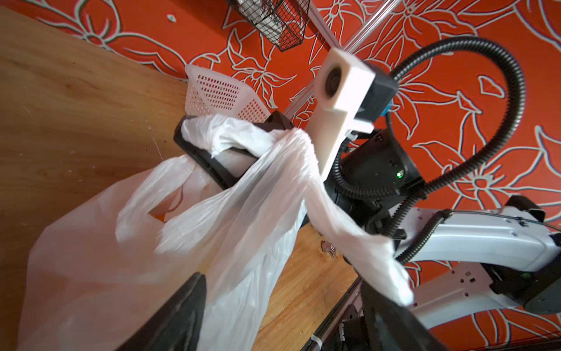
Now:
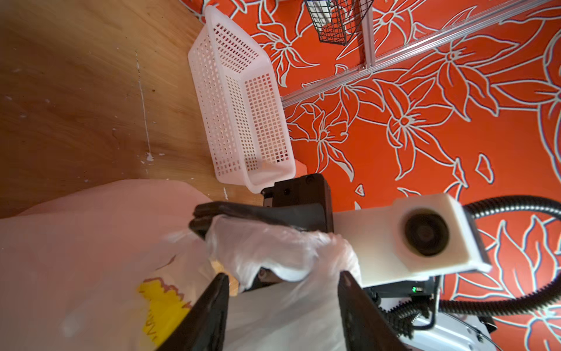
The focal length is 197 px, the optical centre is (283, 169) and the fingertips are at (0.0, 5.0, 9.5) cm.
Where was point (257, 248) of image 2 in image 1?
[216, 126]
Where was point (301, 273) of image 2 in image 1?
[262, 145]
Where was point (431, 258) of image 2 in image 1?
[335, 93]
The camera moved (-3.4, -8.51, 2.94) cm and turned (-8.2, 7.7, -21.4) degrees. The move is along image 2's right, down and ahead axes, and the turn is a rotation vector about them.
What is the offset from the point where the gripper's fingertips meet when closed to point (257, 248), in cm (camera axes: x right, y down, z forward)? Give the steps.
In image 1: (216, 126)
Lens distortion: small
Without the rotation = (216, 126) rotated by (8.2, -7.7, 21.4) degrees = (210, 63)
Shift in y = 63 - 248 = -185 px
Pixels from centre = 63 - 169 = -106 px
Depth = (focal length × move down - pixels from centre × move ahead) / shift = (197 × (-8.51) - (-106) × 2.94) / (-185) = (-1676.47 - (-311.64)) / (-185) = -1364.83 / (-185) = 7.4 cm
Right of the camera ≈ -1.0 cm
Down from the camera ≈ 2.8 cm
From the fingertips = (right, down, depth) - fingertips = (-1.0, 2.8, 7.4) - (0.0, 5.0, 9.5) = (-1.0, -2.2, -2.1) cm
Between the fingers? no
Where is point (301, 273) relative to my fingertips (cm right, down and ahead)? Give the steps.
In image 1: (262, 145)
Lens distortion: small
Without the rotation = (262, 145) rotated by (8.2, -7.7, 21.4) degrees = (250, 104)
Shift in y = 104 - 273 = -169 px
Pixels from centre = 104 - 169 = -65 px
Depth = (focal length × move down - pixels from centre × move ahead) / shift = (197 × (-8.51) - (-65) × 2.94) / (-169) = (-1676.47 - (-191.1)) / (-169) = -1485.37 / (-169) = 8.8 cm
Right of the camera ≈ 0.8 cm
Down from the camera ≈ 4.4 cm
From the fingertips = (right, down, depth) - fingertips = (0.8, 4.4, 8.8) - (0.0, 5.0, 9.5) = (0.8, -0.6, -0.7) cm
Between the fingers? yes
